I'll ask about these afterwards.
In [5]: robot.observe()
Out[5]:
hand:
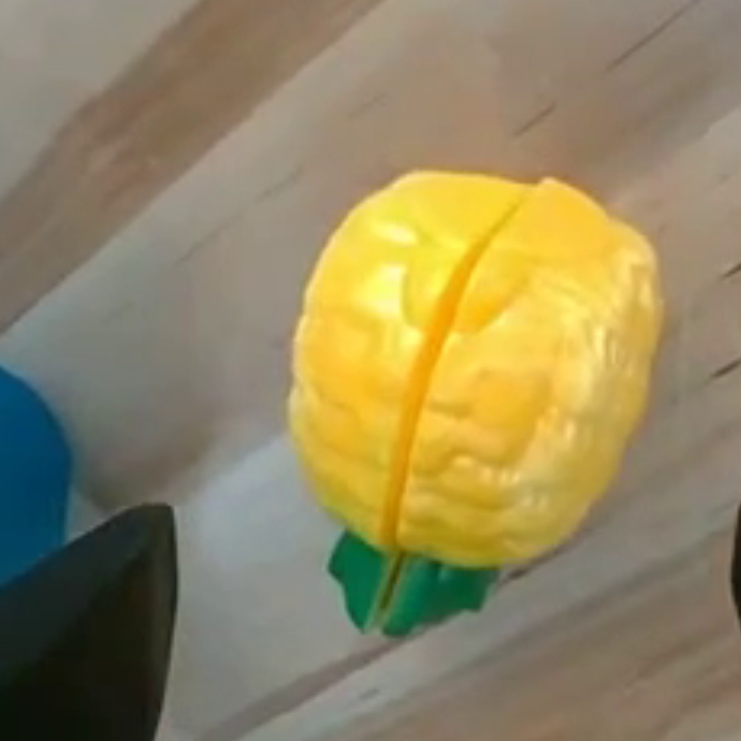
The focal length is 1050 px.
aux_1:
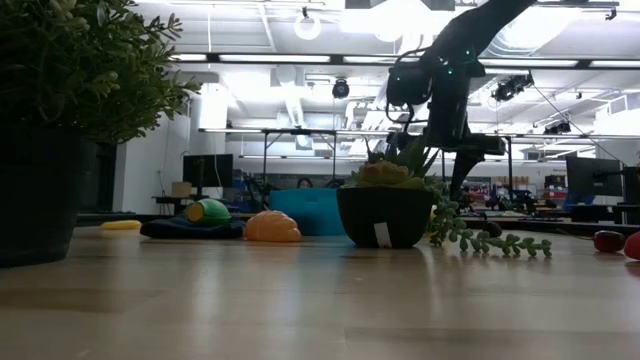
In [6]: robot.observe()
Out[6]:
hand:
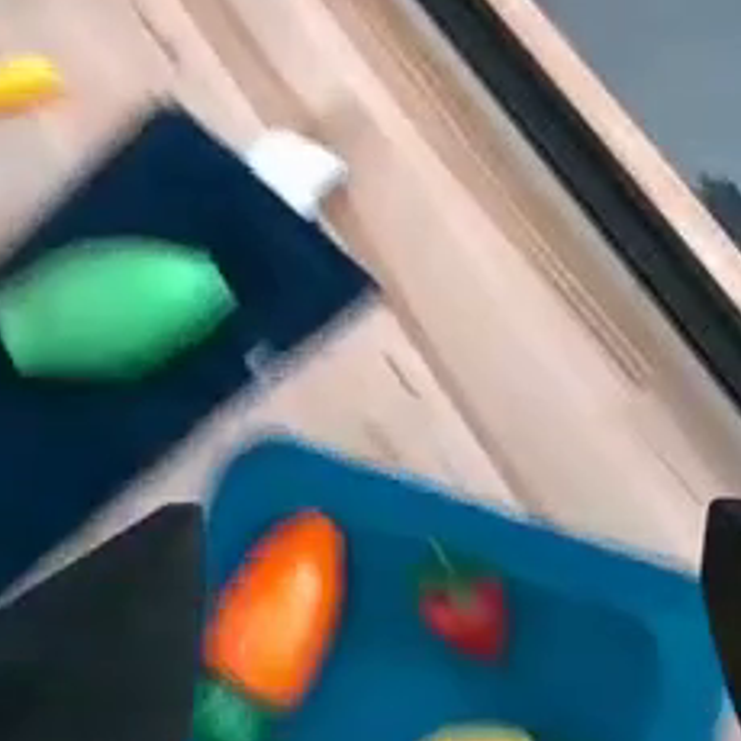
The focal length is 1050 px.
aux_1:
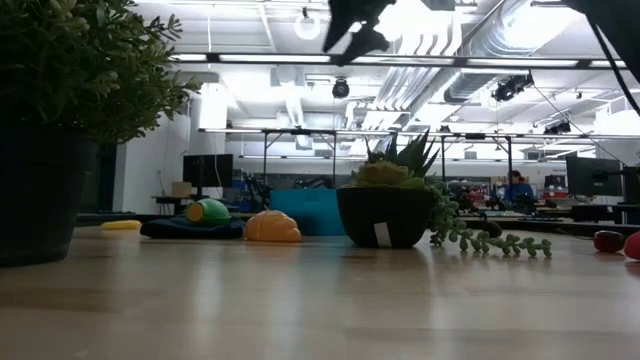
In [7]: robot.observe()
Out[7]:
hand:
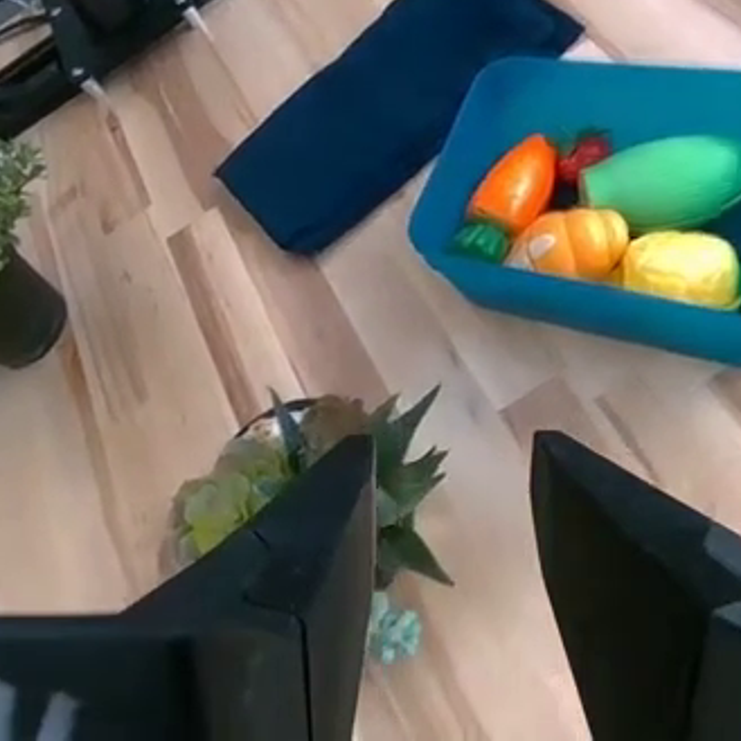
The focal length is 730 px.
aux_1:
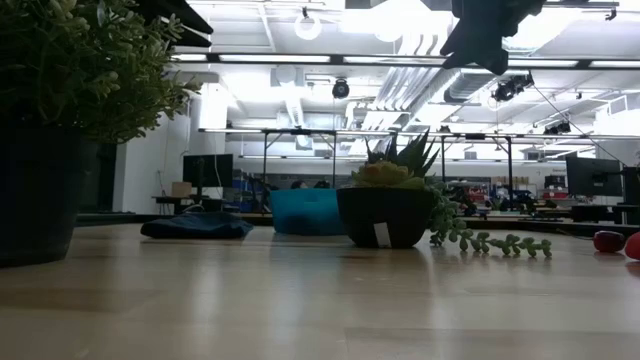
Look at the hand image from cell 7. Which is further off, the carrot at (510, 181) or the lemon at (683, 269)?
the carrot
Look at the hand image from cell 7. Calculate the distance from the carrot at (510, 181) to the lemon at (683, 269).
roughly 11.1 cm
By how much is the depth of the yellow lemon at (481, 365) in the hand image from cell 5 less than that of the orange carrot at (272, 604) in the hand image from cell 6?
25.8 cm
